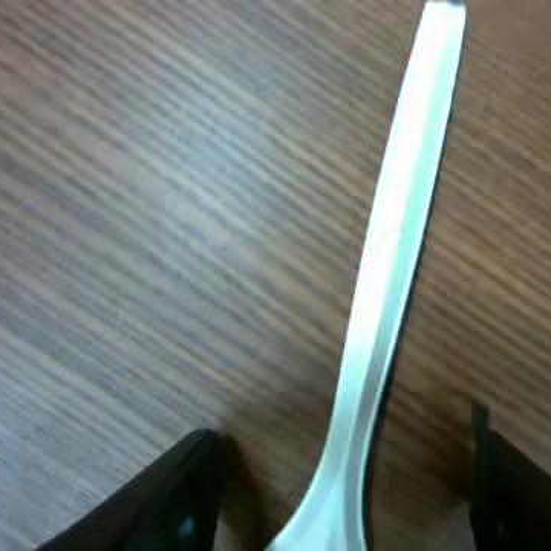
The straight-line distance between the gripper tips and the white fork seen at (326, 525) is 16 mm.
